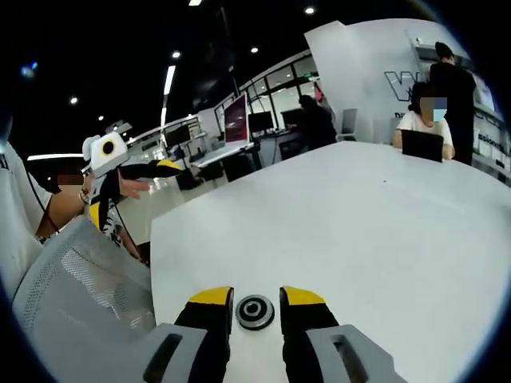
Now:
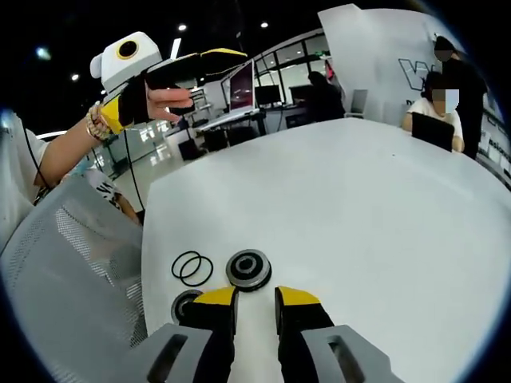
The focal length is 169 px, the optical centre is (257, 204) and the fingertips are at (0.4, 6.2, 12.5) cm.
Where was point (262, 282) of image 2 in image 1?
[267, 322]
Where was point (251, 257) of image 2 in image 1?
[256, 302]
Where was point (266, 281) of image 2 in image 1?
[270, 320]
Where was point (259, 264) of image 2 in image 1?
[263, 308]
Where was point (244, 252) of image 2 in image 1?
[250, 297]
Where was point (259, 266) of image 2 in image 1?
[263, 309]
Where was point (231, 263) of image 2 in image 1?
[240, 307]
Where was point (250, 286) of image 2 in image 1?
[256, 326]
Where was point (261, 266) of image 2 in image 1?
[265, 310]
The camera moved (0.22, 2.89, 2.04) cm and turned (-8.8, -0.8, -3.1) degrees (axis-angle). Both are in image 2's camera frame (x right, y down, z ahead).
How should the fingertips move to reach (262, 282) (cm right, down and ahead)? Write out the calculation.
Match in image 1: (267, 322)
Lens distortion: too large to triangulate
Estimated depth ~ 13.9 cm
Right of the camera ~ 0.5 cm
Down from the camera ~ 7.0 cm
From the fingertips = (right, down, depth) - fingertips = (0.5, 7.0, 13.9) - (0.4, 6.2, 12.5) = (0.1, 0.8, 1.4) cm
Would closing now pinch that exact spot? maybe
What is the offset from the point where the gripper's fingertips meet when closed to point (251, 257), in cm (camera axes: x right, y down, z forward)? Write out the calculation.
Match in image 1: (256, 302)
Lens distortion: too large to triangulate
Estimated depth ~ 15.5 cm
Right of the camera ~ -0.6 cm
Down from the camera ~ 5.1 cm
From the fingertips = (right, down, depth) - fingertips = (-0.6, 5.1, 15.5) - (0.4, 6.2, 12.5) = (-1.0, -1.1, 3.0) cm
Would closing now pinch that exact spot? no
